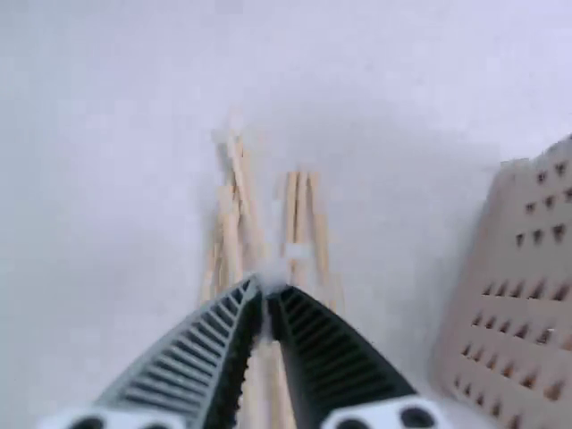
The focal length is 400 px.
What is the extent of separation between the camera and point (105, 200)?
263 millimetres

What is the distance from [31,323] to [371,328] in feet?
0.690

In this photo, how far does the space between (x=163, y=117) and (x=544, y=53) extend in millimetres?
249

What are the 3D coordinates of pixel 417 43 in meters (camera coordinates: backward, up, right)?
(-0.264, 0.111, 0.085)

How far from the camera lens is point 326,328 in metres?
0.107

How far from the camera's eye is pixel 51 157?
10.70 inches

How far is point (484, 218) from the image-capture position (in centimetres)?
24.1

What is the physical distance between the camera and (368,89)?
26.1cm

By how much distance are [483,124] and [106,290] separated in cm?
25.6

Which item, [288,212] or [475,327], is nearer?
[475,327]

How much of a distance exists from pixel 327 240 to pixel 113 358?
148mm

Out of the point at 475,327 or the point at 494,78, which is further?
the point at 494,78

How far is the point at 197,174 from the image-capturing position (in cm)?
26.1

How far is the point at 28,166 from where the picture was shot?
0.272 meters

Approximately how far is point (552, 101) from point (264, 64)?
183mm

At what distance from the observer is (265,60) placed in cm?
27.0

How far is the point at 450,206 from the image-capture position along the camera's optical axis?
0.245m

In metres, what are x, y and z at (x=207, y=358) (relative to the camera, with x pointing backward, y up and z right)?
(-0.093, -0.033, -0.018)

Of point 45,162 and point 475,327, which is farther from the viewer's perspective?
point 45,162

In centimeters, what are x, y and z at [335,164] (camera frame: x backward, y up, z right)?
(-25.5, 3.1, 3.1)

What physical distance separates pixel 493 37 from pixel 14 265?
1.121ft
